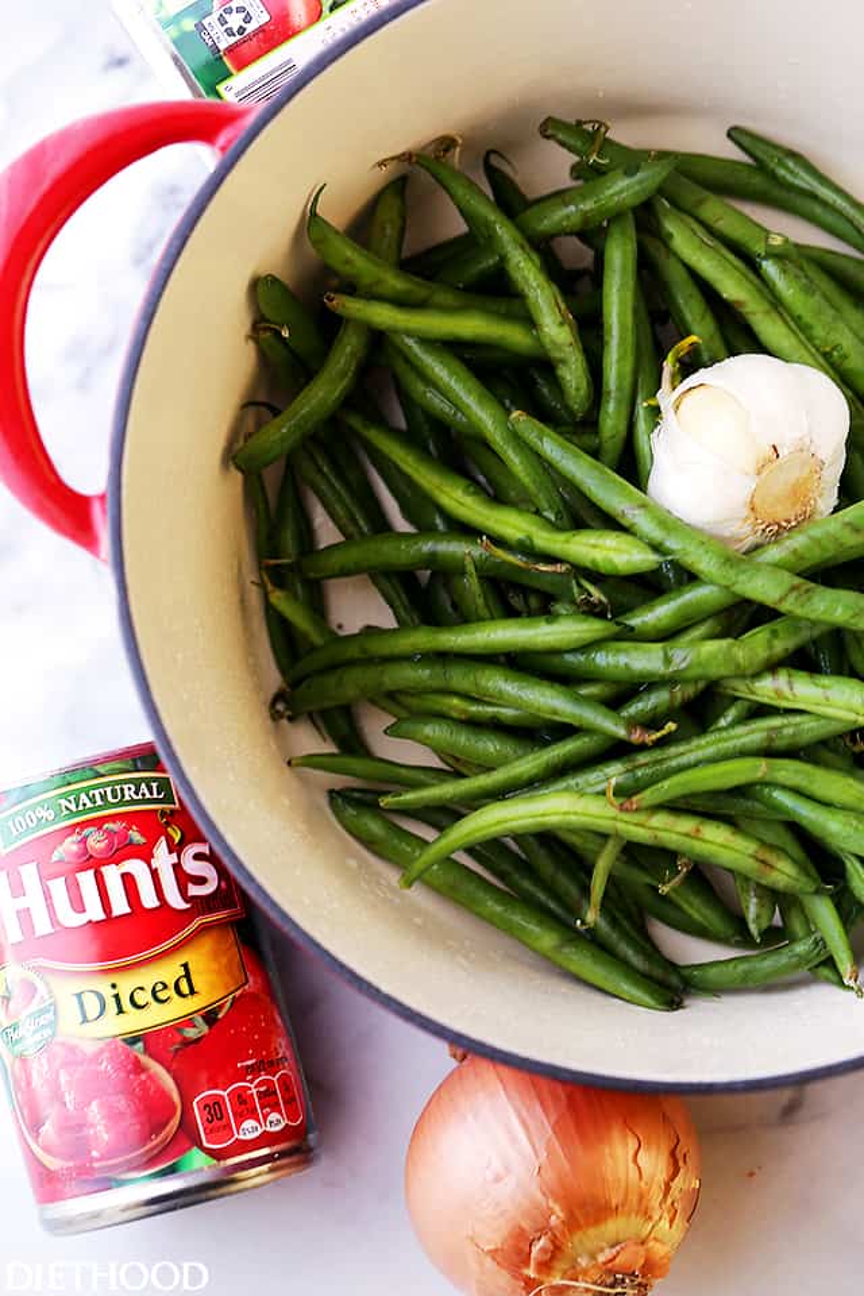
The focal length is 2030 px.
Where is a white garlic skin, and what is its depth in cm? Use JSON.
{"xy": [748, 447], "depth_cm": 52.1}
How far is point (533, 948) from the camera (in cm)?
55.3
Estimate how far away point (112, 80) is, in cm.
60.4
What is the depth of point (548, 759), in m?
0.53
